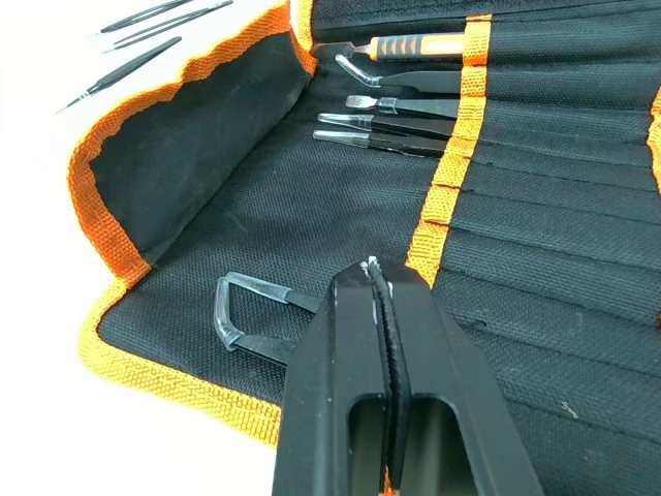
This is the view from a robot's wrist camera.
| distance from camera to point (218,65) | 13.7 cm. |
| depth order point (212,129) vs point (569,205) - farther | Point (212,129). |
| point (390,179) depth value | 14.3 cm. |
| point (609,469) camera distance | 7.8 cm. |
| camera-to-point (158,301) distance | 11.7 cm. |
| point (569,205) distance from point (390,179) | 5.7 cm. |
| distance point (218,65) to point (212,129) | 2.1 cm. |
